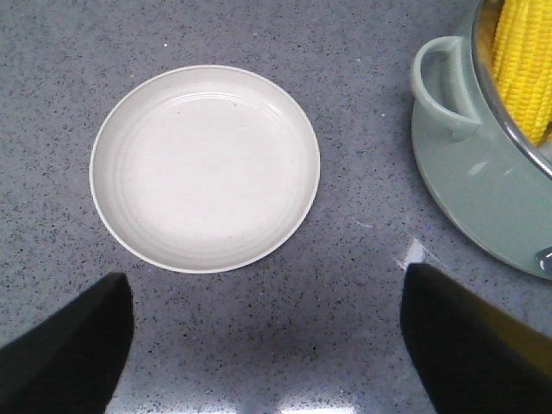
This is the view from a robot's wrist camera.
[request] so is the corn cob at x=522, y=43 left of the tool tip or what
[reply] nope
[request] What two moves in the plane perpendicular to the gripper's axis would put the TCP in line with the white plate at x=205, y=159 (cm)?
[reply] left: 5.1 centimetres, down: 4.6 centimetres
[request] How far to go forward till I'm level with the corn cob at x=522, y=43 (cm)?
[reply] 20.1 centimetres
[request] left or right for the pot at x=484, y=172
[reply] right
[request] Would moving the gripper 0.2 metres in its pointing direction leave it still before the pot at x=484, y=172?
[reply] nope
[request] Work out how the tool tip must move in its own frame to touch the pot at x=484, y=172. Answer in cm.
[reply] right: 14.9 centimetres, down: 2.5 centimetres, forward: 17.1 centimetres
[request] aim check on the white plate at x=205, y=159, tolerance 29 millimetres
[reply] nope
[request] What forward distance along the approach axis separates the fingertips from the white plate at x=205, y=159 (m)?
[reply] 0.268 metres
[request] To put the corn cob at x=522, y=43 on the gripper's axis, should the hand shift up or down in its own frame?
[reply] up
